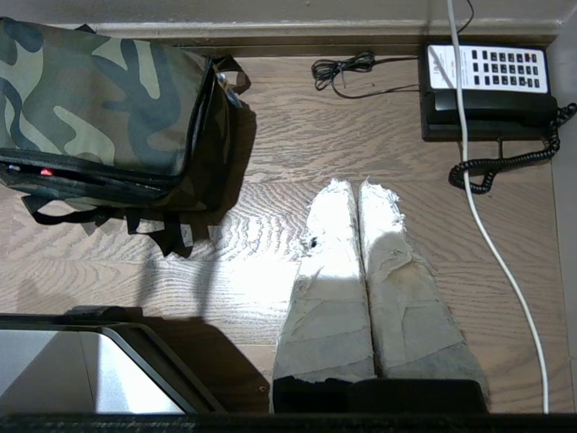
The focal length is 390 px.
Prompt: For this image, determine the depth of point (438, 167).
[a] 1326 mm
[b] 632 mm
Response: b

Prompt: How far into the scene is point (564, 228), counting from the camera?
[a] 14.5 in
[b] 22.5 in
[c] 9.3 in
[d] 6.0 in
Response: b

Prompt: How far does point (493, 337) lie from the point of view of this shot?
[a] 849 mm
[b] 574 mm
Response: b

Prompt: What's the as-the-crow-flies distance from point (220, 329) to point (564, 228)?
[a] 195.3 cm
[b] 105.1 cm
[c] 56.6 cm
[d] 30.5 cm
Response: c

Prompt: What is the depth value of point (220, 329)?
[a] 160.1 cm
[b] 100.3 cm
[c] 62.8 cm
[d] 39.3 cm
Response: c

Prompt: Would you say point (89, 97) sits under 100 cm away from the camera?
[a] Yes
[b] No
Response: a

